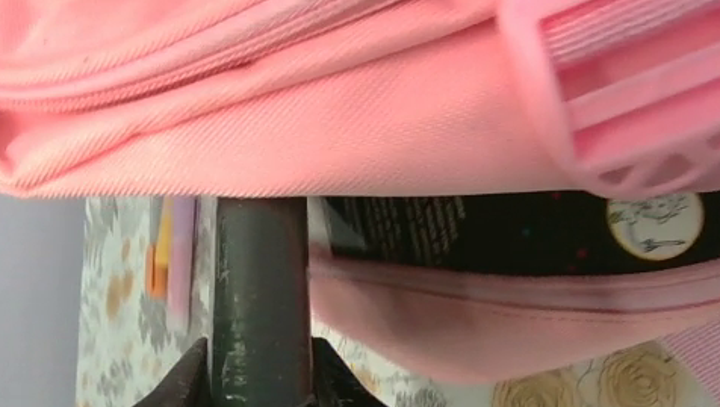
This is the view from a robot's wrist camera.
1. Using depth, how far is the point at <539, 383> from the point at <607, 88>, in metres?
About 0.177 m apart.
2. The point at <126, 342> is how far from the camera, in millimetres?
Roughly 602 mm from the viewpoint.
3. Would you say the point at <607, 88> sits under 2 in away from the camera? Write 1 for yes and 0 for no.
0
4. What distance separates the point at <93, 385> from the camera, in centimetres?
Estimated at 66.0 cm.
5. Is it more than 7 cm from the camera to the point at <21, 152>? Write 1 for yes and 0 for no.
1
